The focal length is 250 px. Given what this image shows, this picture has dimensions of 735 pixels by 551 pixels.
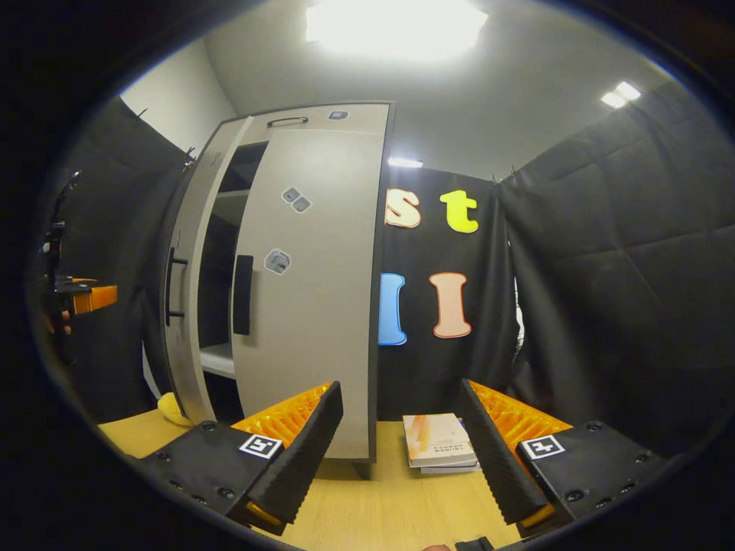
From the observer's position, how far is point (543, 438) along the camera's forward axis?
5.2cm

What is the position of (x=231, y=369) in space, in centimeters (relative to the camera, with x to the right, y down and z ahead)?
(-32.7, 24.1, 46.6)

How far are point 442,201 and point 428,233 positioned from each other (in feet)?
0.721

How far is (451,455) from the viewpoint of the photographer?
398mm

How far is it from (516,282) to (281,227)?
3.217 feet

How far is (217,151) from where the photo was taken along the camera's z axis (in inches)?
20.70

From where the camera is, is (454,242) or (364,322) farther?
(454,242)

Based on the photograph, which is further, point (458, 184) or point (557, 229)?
point (458, 184)

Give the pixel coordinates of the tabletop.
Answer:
(386, 505)

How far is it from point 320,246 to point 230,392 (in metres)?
0.648

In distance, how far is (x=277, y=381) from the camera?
14.35 inches

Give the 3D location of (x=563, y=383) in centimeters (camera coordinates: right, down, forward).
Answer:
(65.8, 42.5, 55.2)

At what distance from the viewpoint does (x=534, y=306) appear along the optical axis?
78.8 cm

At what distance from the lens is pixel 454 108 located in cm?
125.5

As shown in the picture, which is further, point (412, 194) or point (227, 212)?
point (412, 194)

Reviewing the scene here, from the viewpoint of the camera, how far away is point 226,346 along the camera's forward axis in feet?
2.146

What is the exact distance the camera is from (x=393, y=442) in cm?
63.9

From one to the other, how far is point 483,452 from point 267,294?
0.380 m
